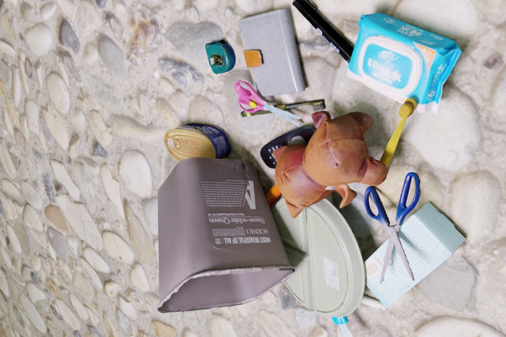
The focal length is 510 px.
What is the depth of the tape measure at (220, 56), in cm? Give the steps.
Edge pixels: (216, 41), (225, 72)
Physical span parallel to the image plane ≈ 5.7 cm
Span in pixels = √((225 - 216)² + (72 - 41)²) = 32 px
Depth = focal length × physical span / span in pixels = 510 × 5.7 / 32 = 90.8 cm
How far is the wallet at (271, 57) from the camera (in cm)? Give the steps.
Edge pixels: (262, 13), (280, 95)
Physical span parallel to the image plane ≈ 13.3 cm
Span in pixels = √((280 - 262)² + (95 - 13)²) = 84 px
Depth = focal length × physical span / span in pixels = 510 × 13.3 / 84 = 80.8 cm
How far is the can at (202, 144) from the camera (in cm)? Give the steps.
Edge pixels: (164, 142), (229, 138)
Physical span parallel to the image plane ≈ 12.7 cm
Span in pixels = √((229 - 164)² + (142 - 138)²) = 65 px
Depth = focal length × physical span / span in pixels = 510 × 12.7 / 65 = 99.6 cm
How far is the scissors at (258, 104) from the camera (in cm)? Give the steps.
Edge pixels: (235, 82), (301, 125)
Physical span parallel to the image plane ≈ 12.8 cm
Span in pixels = √((301 - 235)² + (125 - 82)²) = 79 px
Depth = focal length × physical span / span in pixels = 510 × 12.8 / 79 = 82.6 cm
